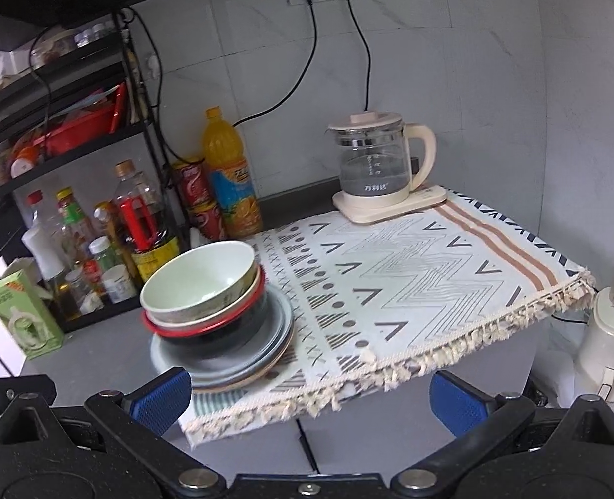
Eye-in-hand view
Query: Between the spot at pixel (394, 409) and the spot at pixel (304, 494), what's closest to the camera?
Result: The spot at pixel (304, 494)
Query: Between the spot at pixel (295, 293) and the spot at pixel (305, 161), what's closest to the camera?
Result: The spot at pixel (295, 293)
Query: Between the spot at pixel (502, 335) and the spot at pixel (76, 267), what's closest to the camera?
Result: The spot at pixel (502, 335)
